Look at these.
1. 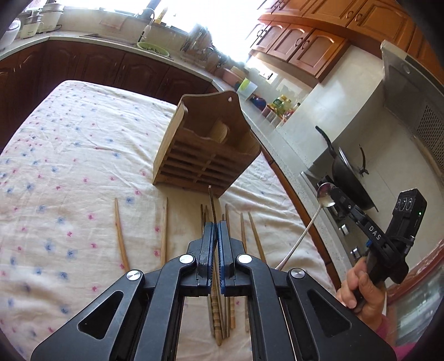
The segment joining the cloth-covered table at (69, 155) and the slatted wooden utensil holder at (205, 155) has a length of 230 millimeters.
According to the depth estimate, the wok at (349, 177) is 530 millimeters from the camera.
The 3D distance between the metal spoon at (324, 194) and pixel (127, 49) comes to 1311 millimeters.
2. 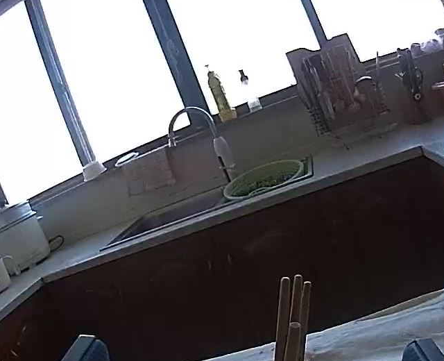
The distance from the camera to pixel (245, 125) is 1790 millimeters.
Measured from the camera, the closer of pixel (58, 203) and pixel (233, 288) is pixel (233, 288).
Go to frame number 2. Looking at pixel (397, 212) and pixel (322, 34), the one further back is pixel (322, 34).
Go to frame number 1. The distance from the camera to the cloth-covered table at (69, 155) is 205 millimeters.
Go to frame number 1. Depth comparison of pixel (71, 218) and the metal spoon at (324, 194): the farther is the metal spoon at (324, 194).
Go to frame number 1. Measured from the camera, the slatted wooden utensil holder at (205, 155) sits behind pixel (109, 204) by 52 millimeters.
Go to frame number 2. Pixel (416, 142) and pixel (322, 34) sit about 845 millimeters from each other.
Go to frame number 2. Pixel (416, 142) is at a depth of 1214 millimeters.
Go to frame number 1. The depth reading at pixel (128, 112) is 371 millimeters.
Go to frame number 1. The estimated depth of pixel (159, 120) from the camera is 425 millimeters.
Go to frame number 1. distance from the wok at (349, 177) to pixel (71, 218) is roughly 820 millimeters
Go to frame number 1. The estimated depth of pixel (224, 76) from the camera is 1507 millimeters.
